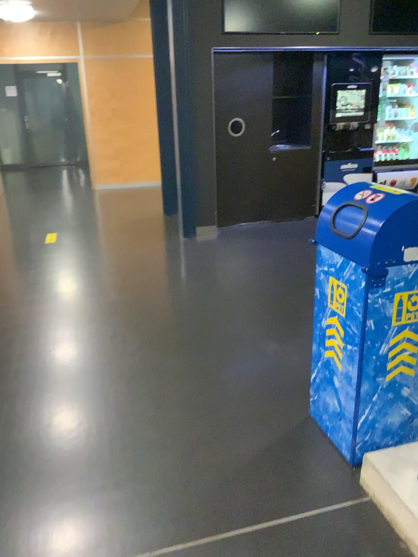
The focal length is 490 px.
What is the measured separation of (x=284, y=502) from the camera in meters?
1.80

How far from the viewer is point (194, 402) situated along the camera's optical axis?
2.41 m

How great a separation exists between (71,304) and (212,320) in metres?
1.08

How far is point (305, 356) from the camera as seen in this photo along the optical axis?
2798 mm

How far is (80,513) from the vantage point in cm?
178

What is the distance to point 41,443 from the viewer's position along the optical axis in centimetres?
216

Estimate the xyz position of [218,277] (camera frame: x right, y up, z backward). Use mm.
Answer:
(83, 9, -4012)

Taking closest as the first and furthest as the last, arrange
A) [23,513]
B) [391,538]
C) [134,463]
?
[391,538] → [23,513] → [134,463]

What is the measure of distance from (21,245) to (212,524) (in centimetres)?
394

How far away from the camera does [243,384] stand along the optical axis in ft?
8.39

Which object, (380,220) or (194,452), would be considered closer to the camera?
(380,220)

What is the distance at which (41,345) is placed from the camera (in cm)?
301

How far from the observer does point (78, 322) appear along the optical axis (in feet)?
10.8

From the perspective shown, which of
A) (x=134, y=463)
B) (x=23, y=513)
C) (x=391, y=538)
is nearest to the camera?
(x=391, y=538)

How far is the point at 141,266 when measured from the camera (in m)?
4.32

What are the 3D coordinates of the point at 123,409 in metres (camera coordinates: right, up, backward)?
(-0.42, -0.64, -2.38)

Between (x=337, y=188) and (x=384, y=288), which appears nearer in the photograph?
(x=384, y=288)

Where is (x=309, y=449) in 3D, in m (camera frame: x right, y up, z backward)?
(0.43, -0.73, -2.07)

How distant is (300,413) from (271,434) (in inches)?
8.8

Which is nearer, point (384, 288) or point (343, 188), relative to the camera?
point (384, 288)

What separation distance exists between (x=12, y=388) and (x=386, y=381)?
6.13 ft

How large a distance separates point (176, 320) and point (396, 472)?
1840mm

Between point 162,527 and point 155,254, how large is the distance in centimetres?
312
